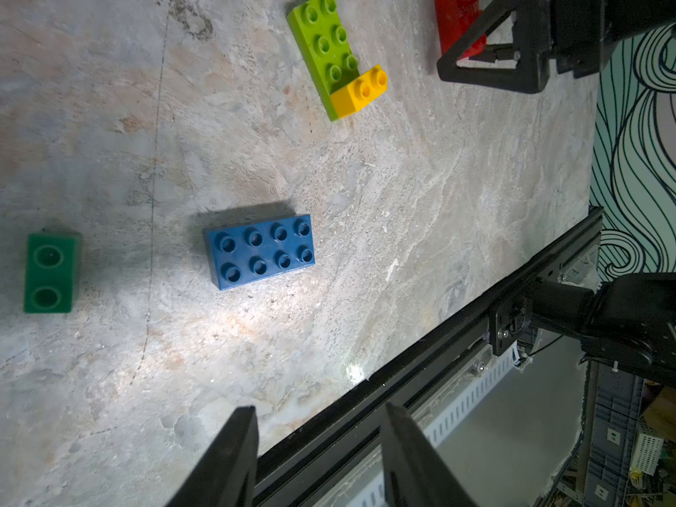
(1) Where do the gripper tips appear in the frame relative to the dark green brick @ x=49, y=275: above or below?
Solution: In the frame, the gripper tips are below the dark green brick @ x=49, y=275.
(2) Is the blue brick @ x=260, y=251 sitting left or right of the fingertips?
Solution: Left!
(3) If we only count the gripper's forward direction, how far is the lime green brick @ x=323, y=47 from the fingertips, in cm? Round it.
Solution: Approximately 16 cm.
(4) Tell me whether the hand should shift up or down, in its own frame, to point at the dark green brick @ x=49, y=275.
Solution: In gripper coordinates, pointing straight at the dark green brick @ x=49, y=275 requires the gripper to move up.
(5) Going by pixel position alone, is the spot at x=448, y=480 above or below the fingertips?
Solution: The spot at x=448, y=480 appears below the fingertips in the frame.
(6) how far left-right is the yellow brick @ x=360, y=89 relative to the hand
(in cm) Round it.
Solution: Roughly 3 cm to the right for the yellow brick @ x=360, y=89.
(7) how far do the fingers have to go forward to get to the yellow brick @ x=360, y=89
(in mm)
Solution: That'd be 139 mm.
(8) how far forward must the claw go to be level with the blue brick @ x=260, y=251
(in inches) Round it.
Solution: Looks like 3 in.
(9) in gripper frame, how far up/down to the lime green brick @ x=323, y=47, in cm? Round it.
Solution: For the arm to point straight at the lime green brick @ x=323, y=47, its up/down shift in gripper coordinates is 12 cm up.
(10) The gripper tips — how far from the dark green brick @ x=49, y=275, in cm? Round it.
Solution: That's about 12 cm.
